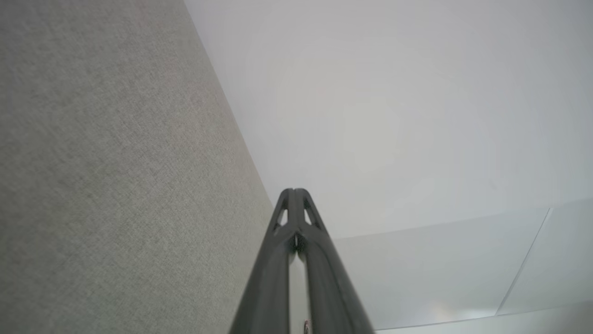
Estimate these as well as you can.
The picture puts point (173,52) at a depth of 26.7 cm.
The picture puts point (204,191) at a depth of 26.0 cm.
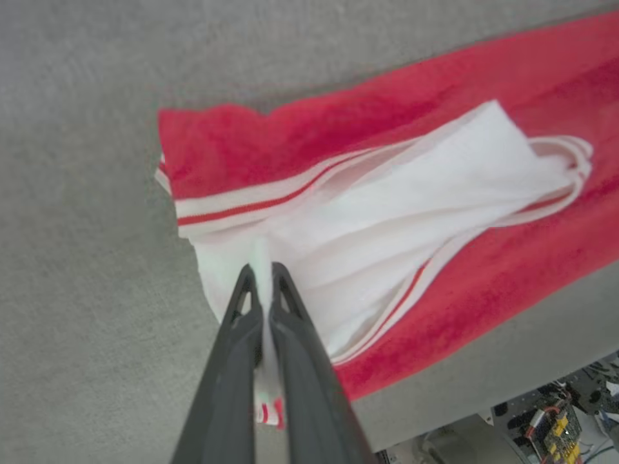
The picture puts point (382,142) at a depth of 18.8 cm.
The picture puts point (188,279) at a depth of 18.5 cm.
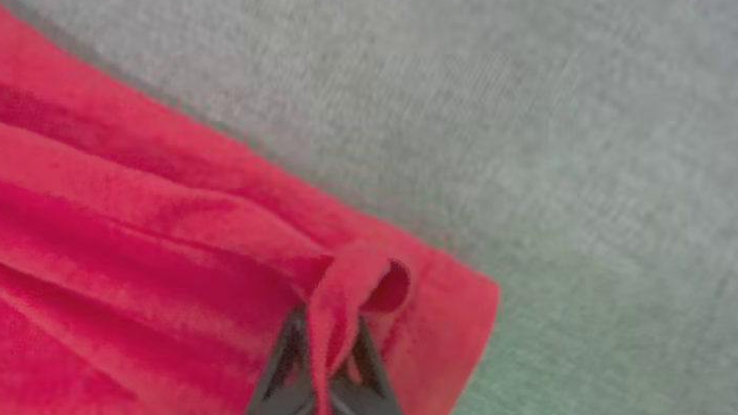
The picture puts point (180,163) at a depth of 12.0 cm.
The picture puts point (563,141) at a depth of 13.8 cm.
